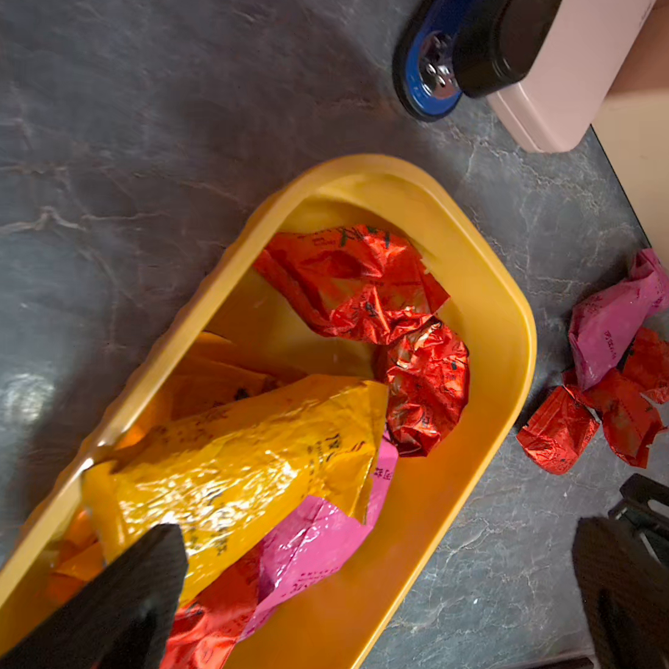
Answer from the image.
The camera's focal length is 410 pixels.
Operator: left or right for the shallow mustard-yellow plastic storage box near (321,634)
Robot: left
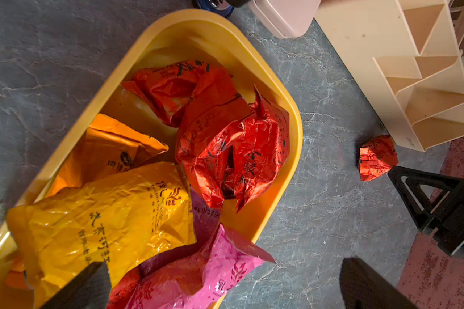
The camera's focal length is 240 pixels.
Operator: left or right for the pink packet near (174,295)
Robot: left
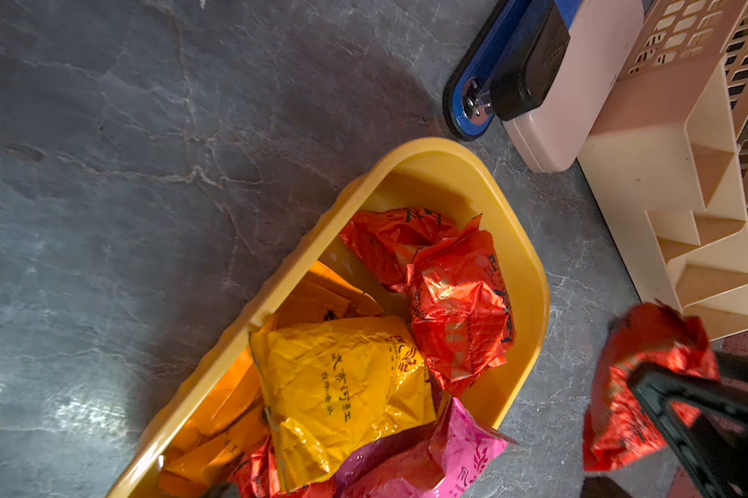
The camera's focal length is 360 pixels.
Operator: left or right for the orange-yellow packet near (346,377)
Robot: left
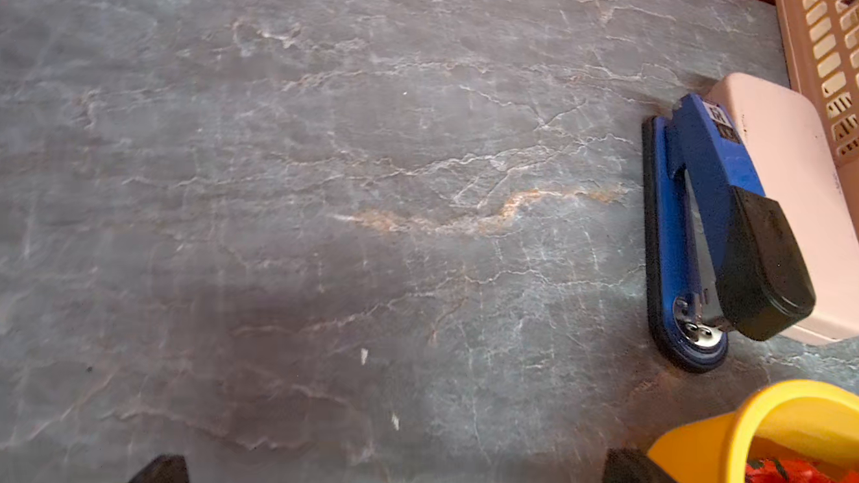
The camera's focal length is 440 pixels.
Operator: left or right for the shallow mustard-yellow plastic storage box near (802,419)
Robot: right
